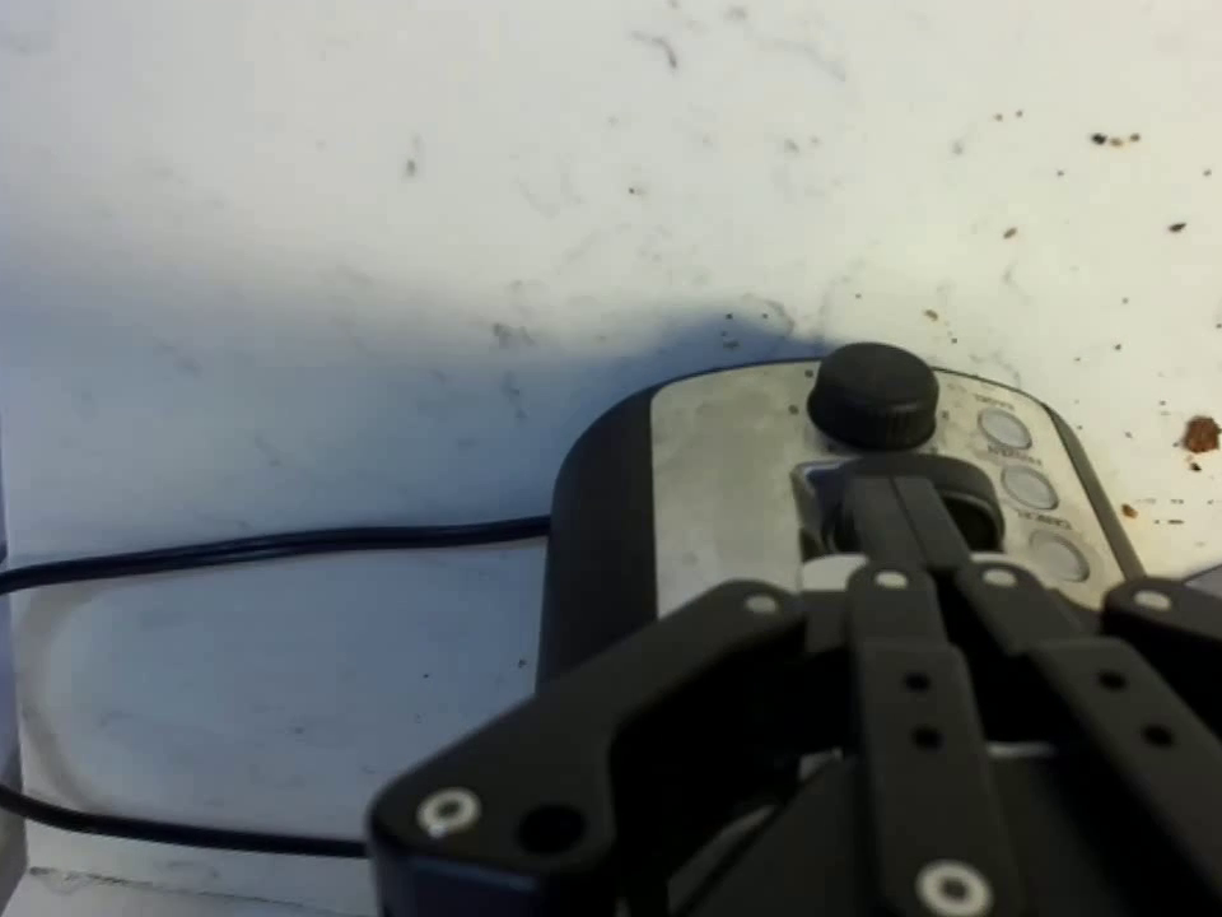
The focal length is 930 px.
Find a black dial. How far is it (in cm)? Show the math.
Location: (872, 399)
Opposite edges: (812, 390), (935, 402)
Apparent span = √((935 − 812)² + (402 − 390)²) = 124 px
Actual span ≈ 2.6 cm
Distance = focal length × actual span / apparent span = 930 × 2.6 / 124 = 19.5 cm
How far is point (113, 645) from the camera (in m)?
0.299
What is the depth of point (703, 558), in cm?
17.1
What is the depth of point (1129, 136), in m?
0.211
